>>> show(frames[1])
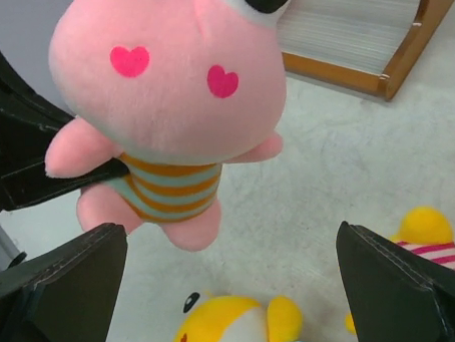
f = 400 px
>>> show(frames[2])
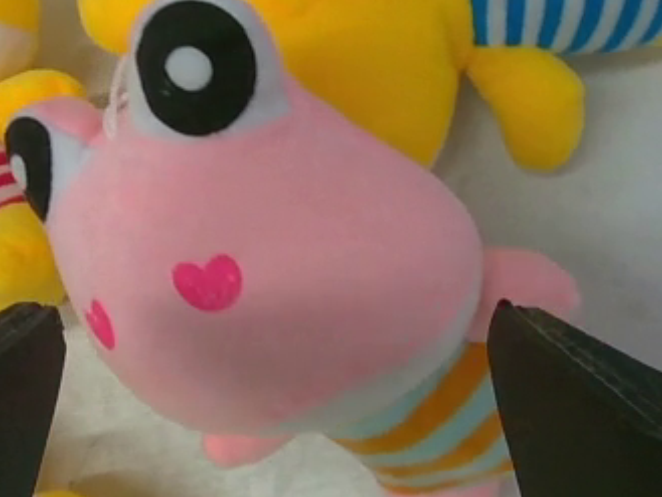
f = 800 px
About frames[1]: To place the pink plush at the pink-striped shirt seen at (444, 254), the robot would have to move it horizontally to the right in the image.
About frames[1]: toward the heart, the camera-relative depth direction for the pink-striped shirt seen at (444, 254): closer
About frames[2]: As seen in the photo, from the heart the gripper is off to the right.
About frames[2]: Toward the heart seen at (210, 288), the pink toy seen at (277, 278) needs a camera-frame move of 15 mm left, 2 mm down and 1 mm forward.
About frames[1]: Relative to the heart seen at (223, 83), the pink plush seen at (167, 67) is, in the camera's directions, 24 mm left, 5 mm up and 7 mm back.
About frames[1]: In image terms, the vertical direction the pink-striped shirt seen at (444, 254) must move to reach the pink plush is up.
